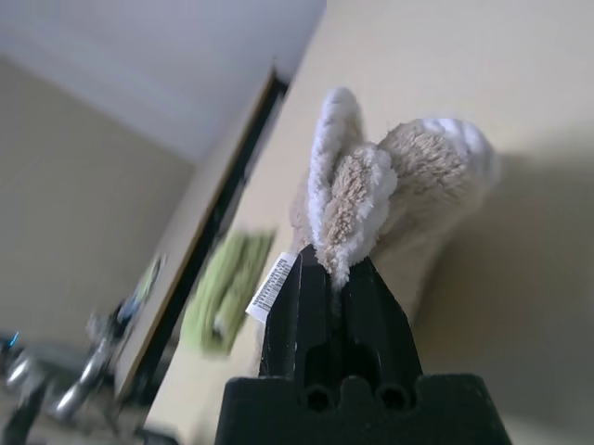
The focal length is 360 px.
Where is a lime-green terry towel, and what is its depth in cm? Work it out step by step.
Position in the image: (215, 312)
Opposite edges: (201, 349), (246, 232)
Apparent size = sqrt((246 - 201)^2 + (349 - 232)^2) = 125 px
Real size ≈ 16.4 cm
Distance from the camera = focal length * real size / apparent size = 360 * 16.4 / 125 = 47.2 cm
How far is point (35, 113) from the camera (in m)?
1.864
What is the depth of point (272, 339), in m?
0.087
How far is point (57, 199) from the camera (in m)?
1.886
